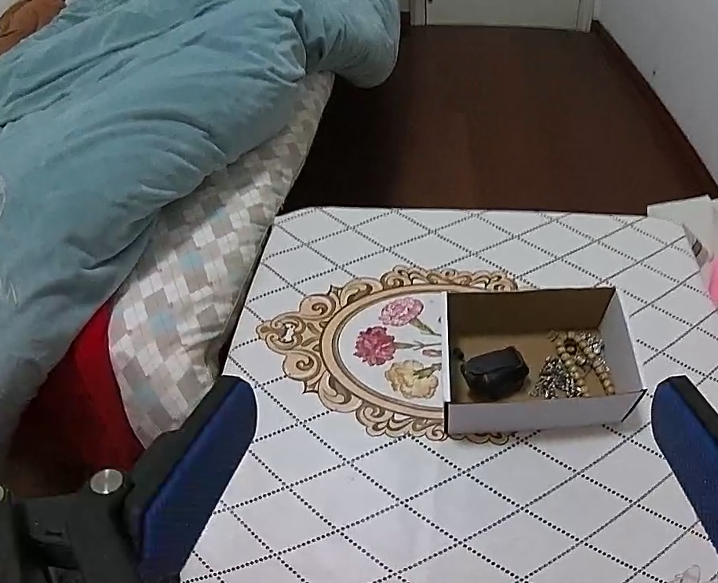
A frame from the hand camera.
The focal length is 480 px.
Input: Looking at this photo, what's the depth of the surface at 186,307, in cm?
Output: That's 54.9 cm.
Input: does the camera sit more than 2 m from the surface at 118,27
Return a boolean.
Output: false
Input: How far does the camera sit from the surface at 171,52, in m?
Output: Approximately 0.681 m.
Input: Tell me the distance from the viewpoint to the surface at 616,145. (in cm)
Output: I'd estimate 138.9 cm.
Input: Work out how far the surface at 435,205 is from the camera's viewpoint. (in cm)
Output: Maybe 130.1 cm.
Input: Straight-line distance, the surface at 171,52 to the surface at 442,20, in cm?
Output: The distance is about 188.5 cm.
